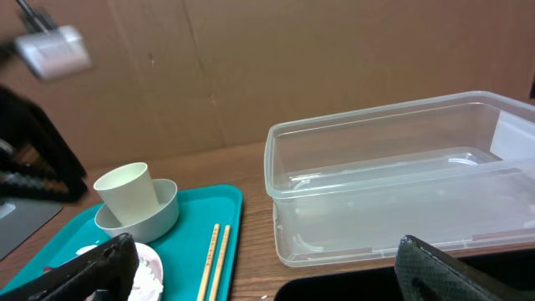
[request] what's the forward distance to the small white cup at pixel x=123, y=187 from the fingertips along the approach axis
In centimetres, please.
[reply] About 24.1 cm
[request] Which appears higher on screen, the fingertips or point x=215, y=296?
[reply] The fingertips
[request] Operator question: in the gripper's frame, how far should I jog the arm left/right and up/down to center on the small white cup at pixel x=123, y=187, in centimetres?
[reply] 19.6 cm to the left, 13.0 cm down
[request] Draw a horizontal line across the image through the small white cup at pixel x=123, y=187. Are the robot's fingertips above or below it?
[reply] Below
